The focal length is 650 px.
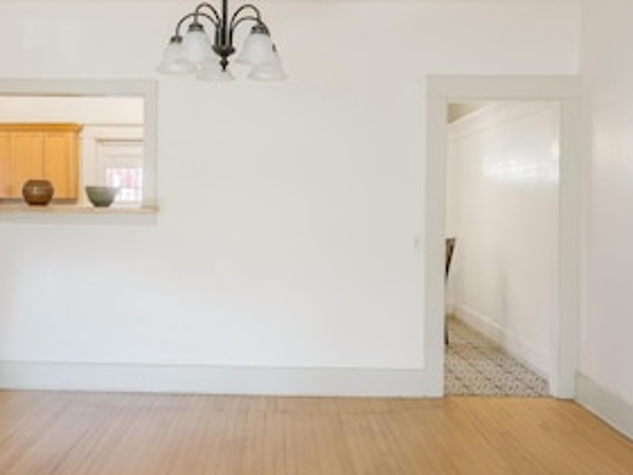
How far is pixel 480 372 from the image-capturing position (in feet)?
17.9

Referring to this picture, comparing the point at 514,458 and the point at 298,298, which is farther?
the point at 298,298

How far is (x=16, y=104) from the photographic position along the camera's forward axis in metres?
6.95

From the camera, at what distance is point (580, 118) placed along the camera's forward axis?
4575 millimetres

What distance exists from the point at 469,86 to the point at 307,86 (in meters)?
1.12

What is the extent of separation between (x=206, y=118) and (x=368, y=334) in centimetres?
188

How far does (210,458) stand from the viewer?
3.43m

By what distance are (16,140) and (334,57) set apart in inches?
171

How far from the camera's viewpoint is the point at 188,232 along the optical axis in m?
4.47

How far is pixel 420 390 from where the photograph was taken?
460 centimetres

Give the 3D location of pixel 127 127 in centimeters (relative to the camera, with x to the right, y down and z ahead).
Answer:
(-220, -128, 722)

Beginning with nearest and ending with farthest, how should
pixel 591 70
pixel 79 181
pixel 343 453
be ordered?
pixel 343 453 < pixel 591 70 < pixel 79 181

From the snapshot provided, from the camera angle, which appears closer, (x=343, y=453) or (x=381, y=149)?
(x=343, y=453)

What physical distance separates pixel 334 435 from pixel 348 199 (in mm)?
1569

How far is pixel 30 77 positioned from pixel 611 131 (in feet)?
12.7

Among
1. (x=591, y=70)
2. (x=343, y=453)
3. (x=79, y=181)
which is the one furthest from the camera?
(x=79, y=181)

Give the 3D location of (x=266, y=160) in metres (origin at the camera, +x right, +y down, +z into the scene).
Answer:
(-0.36, -0.54, 4.47)

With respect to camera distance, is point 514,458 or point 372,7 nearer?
point 514,458

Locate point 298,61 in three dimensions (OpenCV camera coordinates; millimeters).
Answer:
(-142, -1221, 4427)

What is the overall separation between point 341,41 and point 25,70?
223 centimetres

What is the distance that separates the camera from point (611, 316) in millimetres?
4222

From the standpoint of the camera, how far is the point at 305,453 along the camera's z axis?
11.6ft

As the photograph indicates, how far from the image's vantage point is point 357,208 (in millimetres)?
4517
